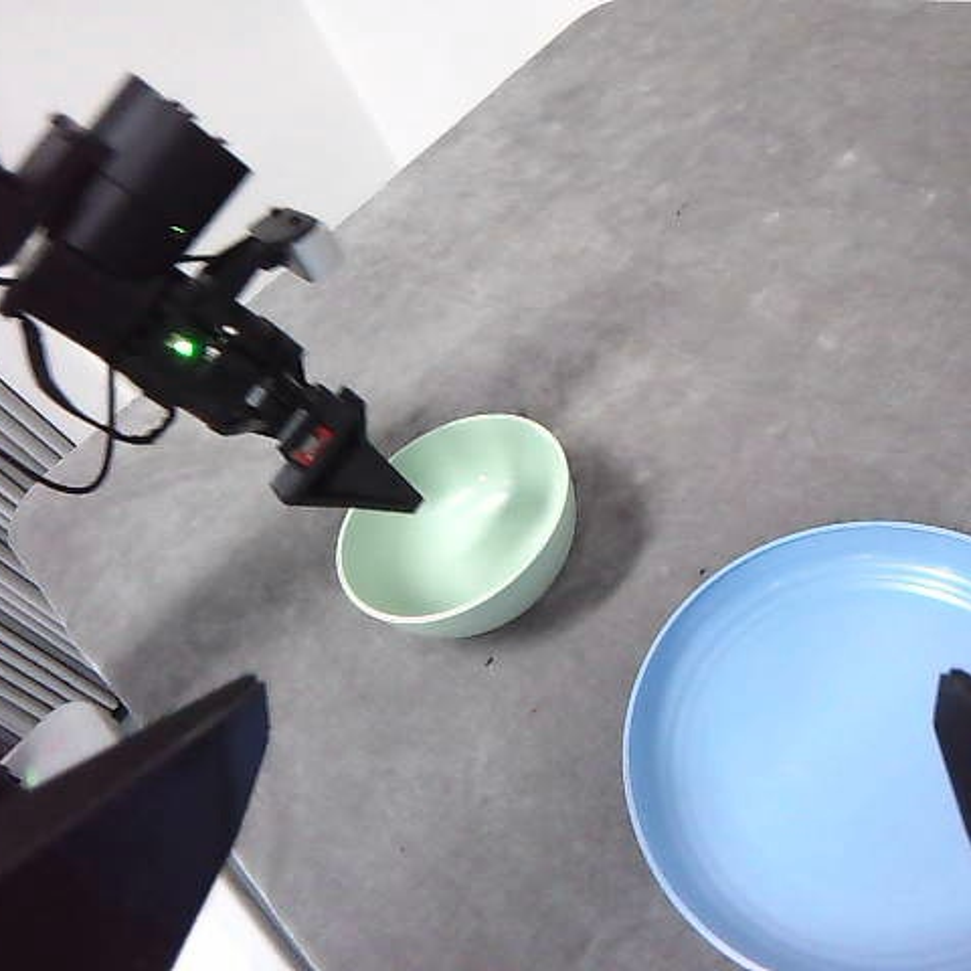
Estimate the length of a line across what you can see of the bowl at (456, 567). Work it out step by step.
True span ≈ 13.8 cm
Edge pixels: (391, 622), (543, 428)
Apparent span = √((543 − 391)² + (622 − 428)²) = 246 px
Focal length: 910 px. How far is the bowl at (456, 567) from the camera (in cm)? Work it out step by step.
Distance = focal length × true span ÷ apparent span = 910 × 13.8 ÷ 246 = 51.0 cm
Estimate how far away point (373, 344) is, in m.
0.71
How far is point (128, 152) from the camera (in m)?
0.37
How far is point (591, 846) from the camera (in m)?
0.40
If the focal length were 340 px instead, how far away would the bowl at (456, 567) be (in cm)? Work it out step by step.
Distance = focal length × true span ÷ apparent span = 340 × 13.8 ÷ 246 = 19.1 cm
